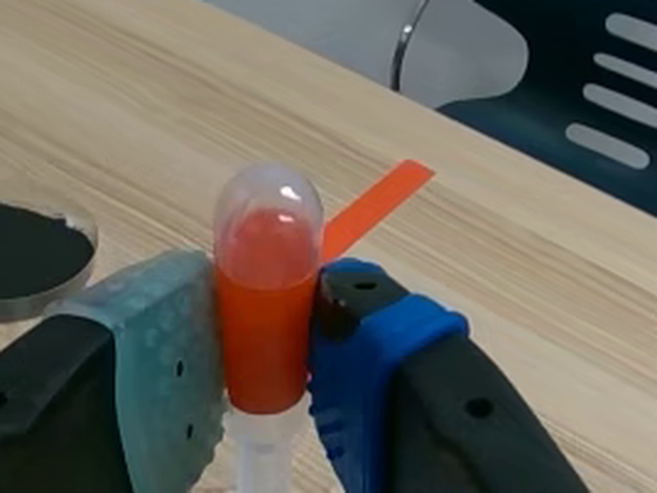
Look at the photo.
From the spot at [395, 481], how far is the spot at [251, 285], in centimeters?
~2.9 centimeters
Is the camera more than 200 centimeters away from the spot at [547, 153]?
no
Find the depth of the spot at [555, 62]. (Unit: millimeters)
~1162 millimeters
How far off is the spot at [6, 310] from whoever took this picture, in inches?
~16.5 inches
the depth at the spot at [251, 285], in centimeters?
~11.3 centimeters
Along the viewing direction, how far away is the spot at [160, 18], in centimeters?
~65.1 centimeters
